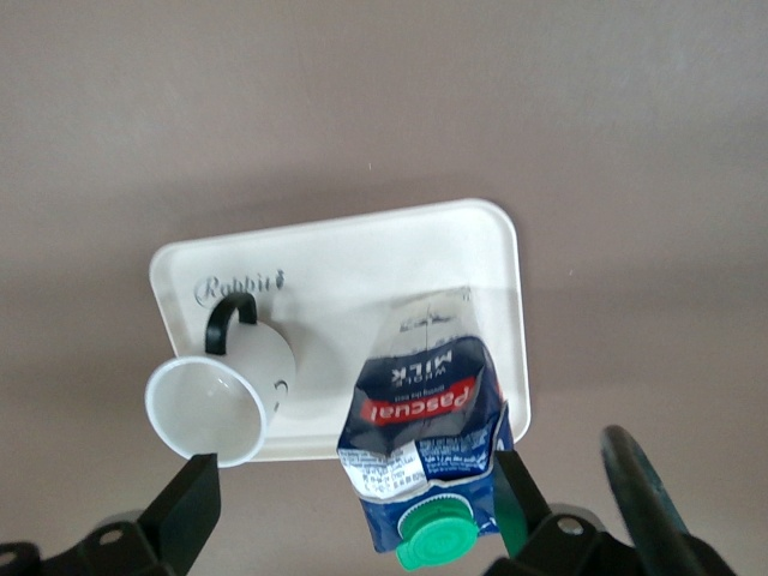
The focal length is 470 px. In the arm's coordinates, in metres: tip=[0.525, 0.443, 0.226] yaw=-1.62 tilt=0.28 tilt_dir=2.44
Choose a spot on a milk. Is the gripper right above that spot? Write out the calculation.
Milk: pixel (423, 445)
Where the gripper would land: (417, 274)
Offset right in the image ~ 0.022 m
Offset up in the image ~ -0.009 m
Image right, in the arm's axes = (cos(yaw), sin(yaw)) = (cos(-1.62), sin(-1.62)) = (-0.049, -0.999)
Image up, in the arm's axes = (-sin(yaw), cos(yaw)) = (0.999, -0.049)
Move = offset right * image right + offset up * image up = 0.022 * (-0.049, -0.999) + (-0.009) * (0.999, -0.049) = (-0.010, -0.022) m
Goal = tip + move = (0.525, 0.443) + (-0.010, -0.022) = (0.515, 0.421) m
Length of the move = sqrt((-0.010)**2 + (-0.022)**2) = 0.024 m
Lined up (within 0.02 m)? 0.024 >= 0.02, so no
